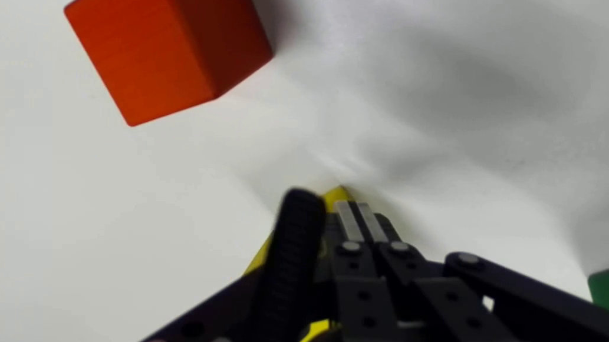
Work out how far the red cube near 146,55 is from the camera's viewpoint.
That's 0.141 meters.
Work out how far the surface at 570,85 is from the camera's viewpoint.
That's 0.148 meters.
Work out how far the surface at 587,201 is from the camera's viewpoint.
That's 0.166 meters.
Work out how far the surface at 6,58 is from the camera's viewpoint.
That's 0.245 meters.
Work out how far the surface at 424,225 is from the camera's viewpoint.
That's 0.198 meters.
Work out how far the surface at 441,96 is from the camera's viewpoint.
That's 0.165 meters.
